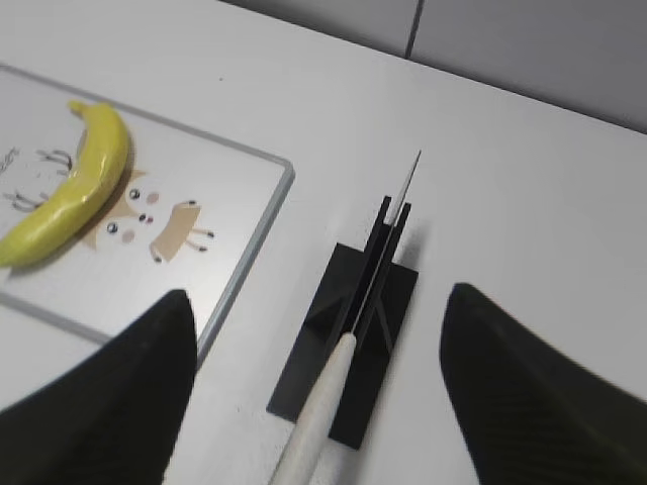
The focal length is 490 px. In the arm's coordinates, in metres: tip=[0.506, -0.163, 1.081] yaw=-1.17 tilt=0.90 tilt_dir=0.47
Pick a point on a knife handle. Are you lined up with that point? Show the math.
Knife handle: pixel (324, 405)
Going straight down, the gripper lands at: (347, 431)
Error right in the image: about -0.009 m
Error up in the image: about 0.002 m
Image right, in the arm's axes = (cos(yaw), sin(yaw)) = (cos(-1.17), sin(-1.17)) = (0.390, -0.921)
Image up, in the arm's axes = (-sin(yaw), cos(yaw)) = (0.921, 0.390)
Move = error right * image right + error up * image up = -0.009 * (0.390, -0.921) + 0.002 * (0.921, 0.390) = (-0.002, 0.009) m
Goal = tip + move = (0.506, -0.163) + (-0.002, 0.009) = (0.504, -0.154) m
Distance to move = sqrt((-0.002)^2 + 0.009^2) = 0.009 m
Lined up (within 0.02 m)? 0.009 < 0.02, so yes
